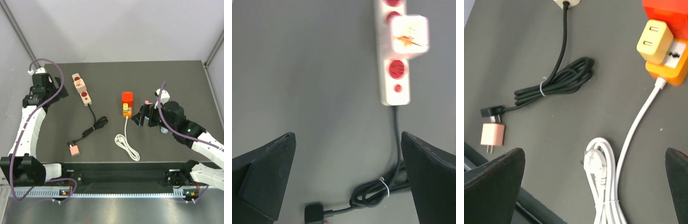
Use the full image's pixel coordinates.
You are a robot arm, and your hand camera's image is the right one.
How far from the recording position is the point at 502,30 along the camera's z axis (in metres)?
0.56

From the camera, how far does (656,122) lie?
1.048ft

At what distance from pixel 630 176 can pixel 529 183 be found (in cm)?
19.4

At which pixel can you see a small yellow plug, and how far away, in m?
[653,38], 0.267 m

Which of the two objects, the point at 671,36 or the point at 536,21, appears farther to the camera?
the point at 536,21

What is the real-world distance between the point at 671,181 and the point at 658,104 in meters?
0.21

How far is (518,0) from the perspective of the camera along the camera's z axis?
551 mm

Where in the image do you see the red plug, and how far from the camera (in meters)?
(678, 1), 0.241 meters

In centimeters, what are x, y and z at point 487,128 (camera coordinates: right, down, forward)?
(-17.3, 3.3, 48.2)

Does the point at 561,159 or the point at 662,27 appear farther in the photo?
the point at 561,159

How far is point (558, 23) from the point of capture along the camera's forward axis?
0.47 metres

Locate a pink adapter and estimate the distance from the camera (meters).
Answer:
(493,135), 0.473 meters

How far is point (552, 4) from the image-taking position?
1.592ft

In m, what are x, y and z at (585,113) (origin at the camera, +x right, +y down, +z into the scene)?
(0.017, 0.003, 0.389)

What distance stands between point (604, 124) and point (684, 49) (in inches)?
6.13

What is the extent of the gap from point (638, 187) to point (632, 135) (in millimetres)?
73

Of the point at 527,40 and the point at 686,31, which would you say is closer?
the point at 686,31

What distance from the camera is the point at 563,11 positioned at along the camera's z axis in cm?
46.6

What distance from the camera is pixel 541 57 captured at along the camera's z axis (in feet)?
1.55

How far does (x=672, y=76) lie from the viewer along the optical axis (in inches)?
11.46
